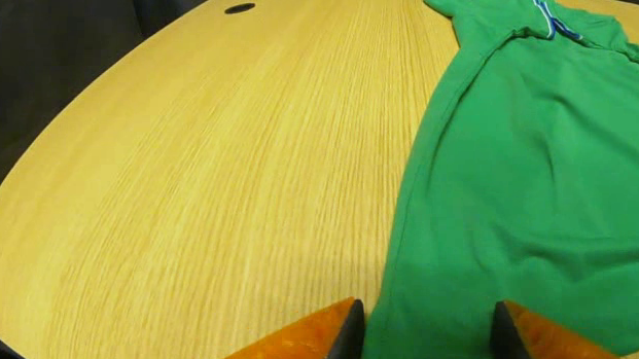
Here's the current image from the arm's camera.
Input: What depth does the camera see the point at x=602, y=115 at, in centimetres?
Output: 17 centimetres
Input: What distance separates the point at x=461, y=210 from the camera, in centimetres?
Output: 16 centimetres
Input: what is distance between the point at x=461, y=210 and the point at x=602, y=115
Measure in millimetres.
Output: 153 millimetres
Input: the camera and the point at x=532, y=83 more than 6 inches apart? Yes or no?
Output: yes
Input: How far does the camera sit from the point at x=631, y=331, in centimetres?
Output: 9 centimetres
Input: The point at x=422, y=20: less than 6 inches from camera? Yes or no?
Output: no
